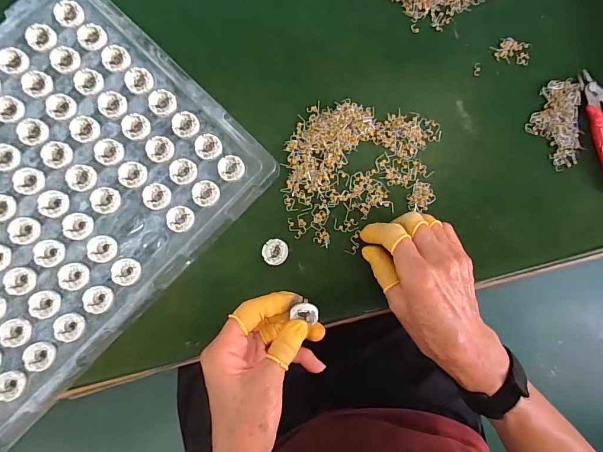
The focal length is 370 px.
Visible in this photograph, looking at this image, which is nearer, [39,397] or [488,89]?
[39,397]

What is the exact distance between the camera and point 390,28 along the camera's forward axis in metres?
0.35

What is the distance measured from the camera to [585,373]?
108.3 cm

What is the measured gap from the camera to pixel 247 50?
35.5cm

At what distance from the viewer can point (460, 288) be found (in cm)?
27.8

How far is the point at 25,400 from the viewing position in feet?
1.02

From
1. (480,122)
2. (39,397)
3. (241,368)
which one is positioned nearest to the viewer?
(241,368)

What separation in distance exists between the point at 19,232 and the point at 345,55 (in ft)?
1.07

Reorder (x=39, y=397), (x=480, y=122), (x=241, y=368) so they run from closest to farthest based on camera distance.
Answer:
(x=241, y=368) < (x=39, y=397) < (x=480, y=122)

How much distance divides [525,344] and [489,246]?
1011mm

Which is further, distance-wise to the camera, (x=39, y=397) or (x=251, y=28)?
(x=251, y=28)

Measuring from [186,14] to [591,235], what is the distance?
0.45 metres

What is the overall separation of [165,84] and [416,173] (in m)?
0.24

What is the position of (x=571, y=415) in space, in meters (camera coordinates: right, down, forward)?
(0.901, 0.631, 1.155)

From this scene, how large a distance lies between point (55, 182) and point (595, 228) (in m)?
0.50

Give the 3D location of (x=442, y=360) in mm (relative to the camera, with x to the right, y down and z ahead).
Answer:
(113, 107, 286)

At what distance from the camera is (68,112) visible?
0.34m

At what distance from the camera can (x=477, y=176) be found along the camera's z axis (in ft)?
1.14

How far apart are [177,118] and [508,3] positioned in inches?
13.65

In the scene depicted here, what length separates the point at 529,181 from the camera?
0.34 m

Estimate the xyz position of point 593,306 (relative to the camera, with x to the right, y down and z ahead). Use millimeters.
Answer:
(889, 244, 1052)

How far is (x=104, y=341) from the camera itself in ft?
1.06
